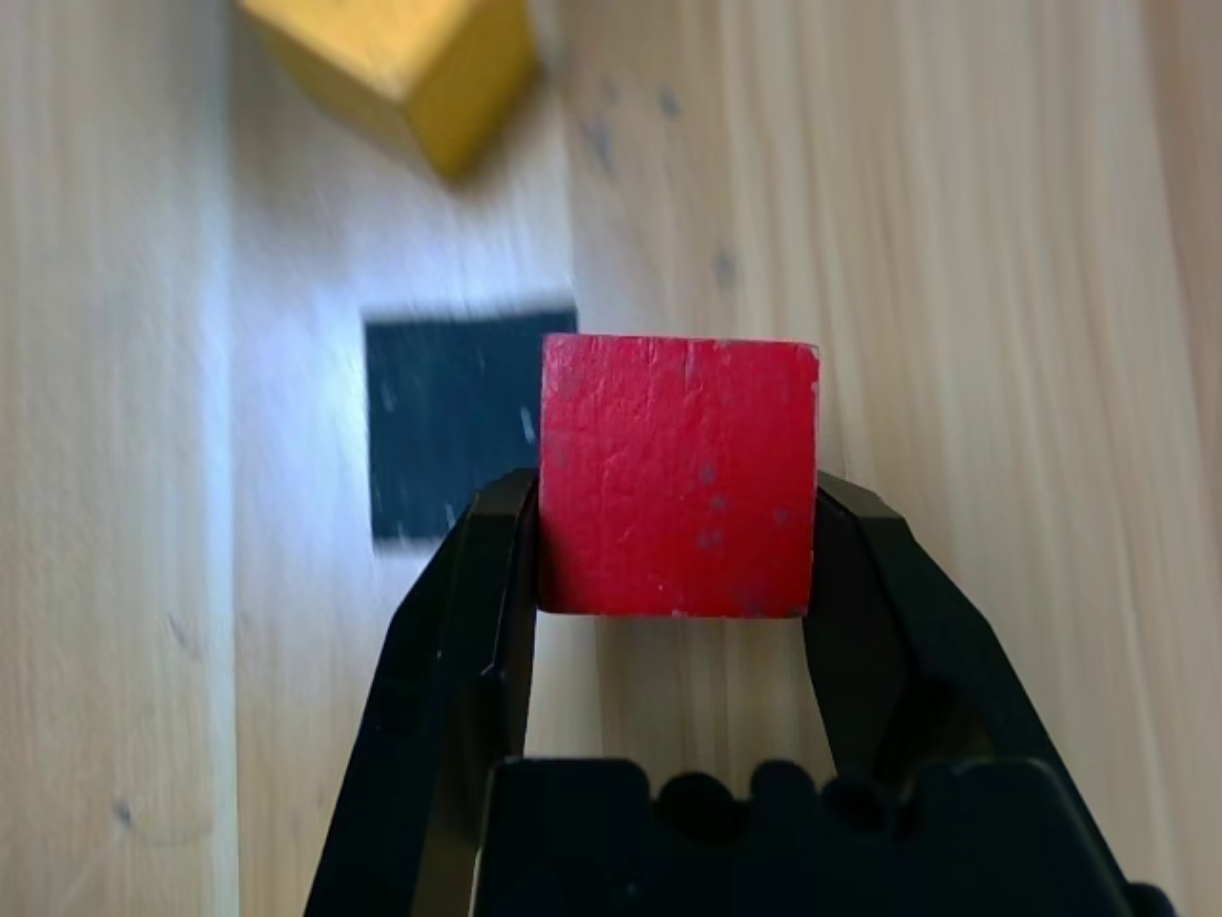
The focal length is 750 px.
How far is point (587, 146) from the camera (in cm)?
18.0
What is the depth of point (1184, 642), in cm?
16.1
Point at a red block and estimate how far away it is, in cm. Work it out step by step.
Location: (678, 476)
Endpoints: (538, 474), (815, 479)
Span in the image = sqrt((815 - 538)**2 + (479 - 474)**2) = 277 px
True span ~ 4.2 cm
Depth = focal length * true span / span in the image = 750 * 4.2 / 277 = 11.4 cm
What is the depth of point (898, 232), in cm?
17.6
